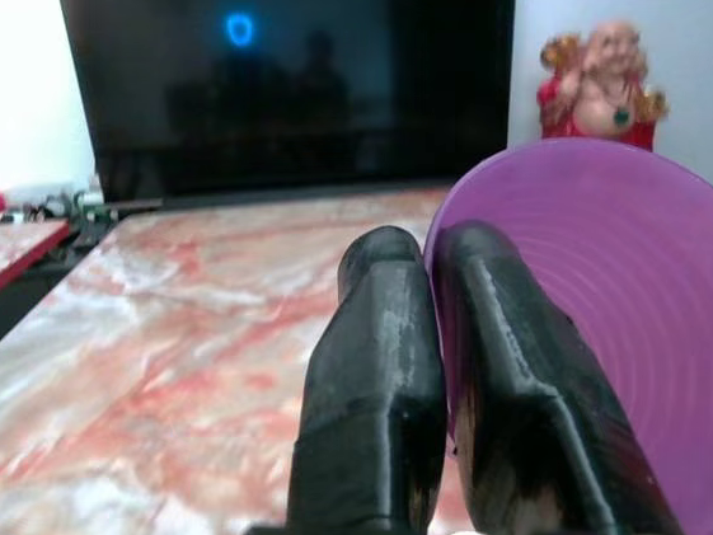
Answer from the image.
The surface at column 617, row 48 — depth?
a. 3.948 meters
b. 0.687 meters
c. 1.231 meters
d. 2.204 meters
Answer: c.
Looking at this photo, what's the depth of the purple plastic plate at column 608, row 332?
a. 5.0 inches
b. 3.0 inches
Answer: a.
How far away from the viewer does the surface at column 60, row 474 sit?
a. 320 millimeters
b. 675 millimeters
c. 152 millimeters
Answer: a.
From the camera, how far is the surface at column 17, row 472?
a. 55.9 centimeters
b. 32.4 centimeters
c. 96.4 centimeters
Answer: b.
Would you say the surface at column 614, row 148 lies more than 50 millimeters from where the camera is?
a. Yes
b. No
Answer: a.
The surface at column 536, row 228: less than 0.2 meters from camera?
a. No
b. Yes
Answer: b.
